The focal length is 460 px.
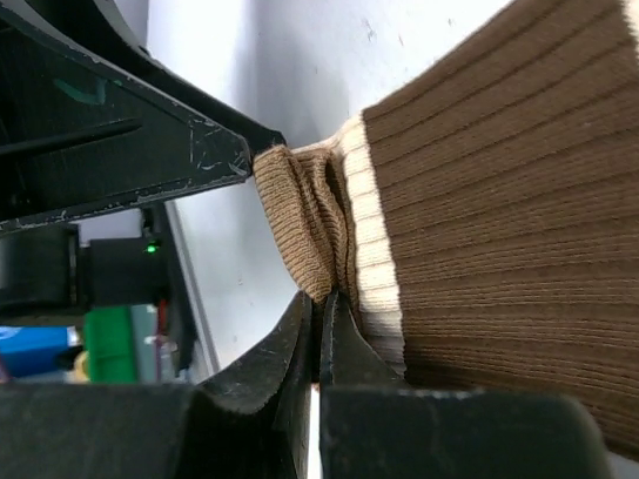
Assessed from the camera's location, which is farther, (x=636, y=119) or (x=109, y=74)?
(x=109, y=74)

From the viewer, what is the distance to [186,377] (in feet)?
1.345

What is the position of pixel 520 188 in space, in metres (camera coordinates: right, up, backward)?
(0.036, 0.009, -0.081)

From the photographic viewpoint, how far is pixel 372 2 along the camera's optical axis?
13.1cm

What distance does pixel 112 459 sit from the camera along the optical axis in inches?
1.22

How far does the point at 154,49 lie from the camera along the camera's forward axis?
0.473 metres

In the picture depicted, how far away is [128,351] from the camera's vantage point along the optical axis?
2.456ft

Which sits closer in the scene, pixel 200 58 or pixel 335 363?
pixel 335 363

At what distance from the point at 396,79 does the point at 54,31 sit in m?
0.106

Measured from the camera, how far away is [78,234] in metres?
0.395

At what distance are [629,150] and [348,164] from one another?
0.243ft

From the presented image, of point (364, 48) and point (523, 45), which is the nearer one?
point (523, 45)

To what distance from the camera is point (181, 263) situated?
384 mm

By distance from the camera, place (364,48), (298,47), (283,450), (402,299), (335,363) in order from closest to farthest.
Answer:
(283,450), (335,363), (402,299), (364,48), (298,47)

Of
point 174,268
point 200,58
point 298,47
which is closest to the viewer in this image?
point 298,47

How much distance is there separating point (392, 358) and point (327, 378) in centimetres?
4.0

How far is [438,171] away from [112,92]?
0.344 ft

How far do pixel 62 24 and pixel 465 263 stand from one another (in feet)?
0.632

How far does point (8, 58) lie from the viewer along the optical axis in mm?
146

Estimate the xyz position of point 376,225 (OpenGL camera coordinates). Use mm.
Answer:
(15, 3, -120)

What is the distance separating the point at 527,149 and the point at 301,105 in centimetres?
11.2

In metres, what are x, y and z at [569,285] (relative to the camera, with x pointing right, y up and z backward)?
(0.041, -0.008, -0.073)

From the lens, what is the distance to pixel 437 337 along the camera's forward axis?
0.101 m
